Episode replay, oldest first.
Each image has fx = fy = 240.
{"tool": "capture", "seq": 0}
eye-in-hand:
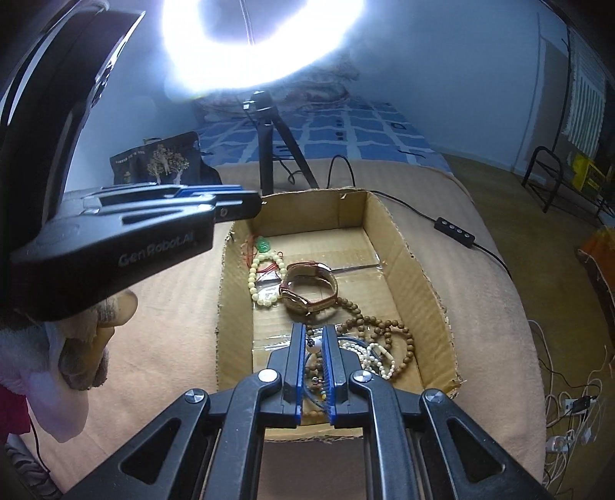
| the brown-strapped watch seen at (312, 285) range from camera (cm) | 26.6 |
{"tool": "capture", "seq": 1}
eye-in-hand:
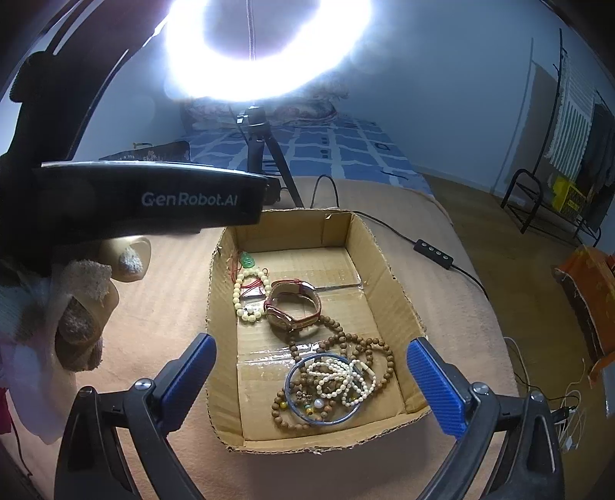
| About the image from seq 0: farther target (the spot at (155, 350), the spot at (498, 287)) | spot at (498, 287) |
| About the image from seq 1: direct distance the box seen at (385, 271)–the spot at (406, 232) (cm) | 18.7 |
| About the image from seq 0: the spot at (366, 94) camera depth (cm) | 116.8 |
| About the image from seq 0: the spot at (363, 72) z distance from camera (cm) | 105.2 |
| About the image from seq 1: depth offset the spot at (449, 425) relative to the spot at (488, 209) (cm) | -121.3 |
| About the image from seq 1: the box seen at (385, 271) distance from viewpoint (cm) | 24.4 |
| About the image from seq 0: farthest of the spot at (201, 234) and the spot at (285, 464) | spot at (285, 464) |
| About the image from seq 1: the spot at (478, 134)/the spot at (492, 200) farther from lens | spot at (492, 200) |
